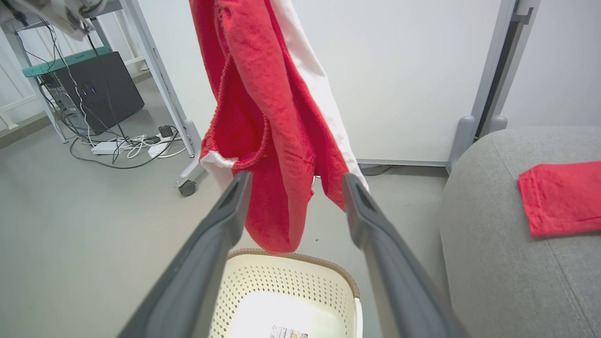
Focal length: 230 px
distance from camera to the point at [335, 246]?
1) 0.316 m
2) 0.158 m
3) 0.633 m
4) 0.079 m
3) 0.633 m

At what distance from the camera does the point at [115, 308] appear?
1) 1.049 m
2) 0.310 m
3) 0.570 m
3) 0.570 m

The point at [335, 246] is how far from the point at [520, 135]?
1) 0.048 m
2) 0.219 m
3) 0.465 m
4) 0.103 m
3) 0.465 m

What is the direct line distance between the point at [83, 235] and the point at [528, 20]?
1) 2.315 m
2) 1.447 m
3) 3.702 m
2) 1.447 m

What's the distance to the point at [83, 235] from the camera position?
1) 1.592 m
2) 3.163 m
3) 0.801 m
3) 0.801 m

